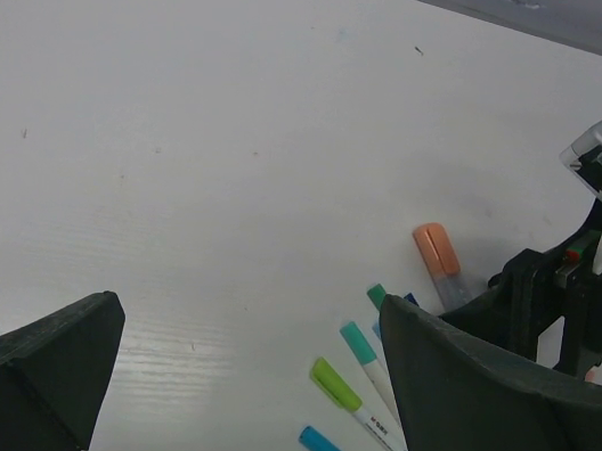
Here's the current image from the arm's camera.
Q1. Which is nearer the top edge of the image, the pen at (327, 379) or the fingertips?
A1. The fingertips.

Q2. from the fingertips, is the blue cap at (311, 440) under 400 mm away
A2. Yep.

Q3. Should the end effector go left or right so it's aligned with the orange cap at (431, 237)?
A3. Right.

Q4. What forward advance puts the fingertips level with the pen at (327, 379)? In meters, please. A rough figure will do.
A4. Approximately 0.04 m.

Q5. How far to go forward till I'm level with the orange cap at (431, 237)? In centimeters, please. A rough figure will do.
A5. Approximately 16 cm.

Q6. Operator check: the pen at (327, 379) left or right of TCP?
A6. Right.

